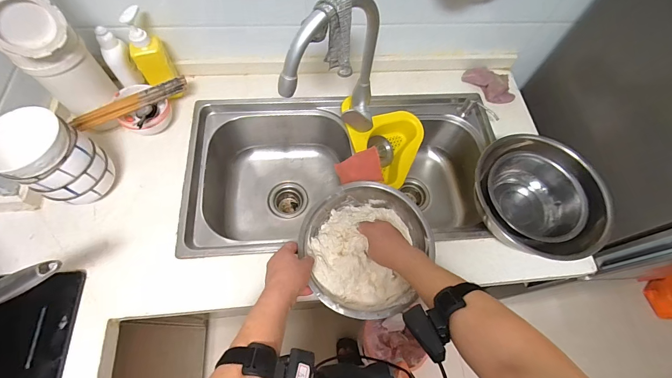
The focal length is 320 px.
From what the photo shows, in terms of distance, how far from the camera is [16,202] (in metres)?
0.640

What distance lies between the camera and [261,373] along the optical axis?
348 millimetres

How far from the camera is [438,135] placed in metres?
0.870

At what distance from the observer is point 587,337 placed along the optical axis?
166.7cm

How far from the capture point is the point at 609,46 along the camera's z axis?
33.79 inches

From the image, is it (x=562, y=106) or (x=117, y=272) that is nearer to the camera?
(x=117, y=272)

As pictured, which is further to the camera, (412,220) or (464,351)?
(412,220)

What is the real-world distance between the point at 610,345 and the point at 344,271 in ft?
5.966

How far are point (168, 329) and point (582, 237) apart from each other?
1.252 metres

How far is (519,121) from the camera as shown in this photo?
2.807ft

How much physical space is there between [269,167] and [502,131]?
0.674 metres

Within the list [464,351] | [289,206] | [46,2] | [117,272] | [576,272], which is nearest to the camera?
[464,351]

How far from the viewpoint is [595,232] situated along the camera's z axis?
62.8 cm

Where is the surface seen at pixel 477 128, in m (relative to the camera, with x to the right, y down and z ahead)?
(0.368, -0.157, 0.826)

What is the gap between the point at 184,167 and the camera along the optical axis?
72.5cm

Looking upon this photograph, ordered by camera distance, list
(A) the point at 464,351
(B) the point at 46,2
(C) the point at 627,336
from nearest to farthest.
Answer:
1. (A) the point at 464,351
2. (B) the point at 46,2
3. (C) the point at 627,336

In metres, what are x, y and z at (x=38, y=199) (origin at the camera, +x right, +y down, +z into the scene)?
(-0.612, 0.022, 0.656)

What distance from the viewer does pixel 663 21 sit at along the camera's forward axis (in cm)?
77.5

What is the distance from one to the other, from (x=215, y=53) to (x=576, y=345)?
2.202m

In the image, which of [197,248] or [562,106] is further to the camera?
[562,106]

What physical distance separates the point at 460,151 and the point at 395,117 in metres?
0.206

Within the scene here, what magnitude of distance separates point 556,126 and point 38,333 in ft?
4.698

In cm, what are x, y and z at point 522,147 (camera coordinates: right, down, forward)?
(39.7, -8.9, 67.8)
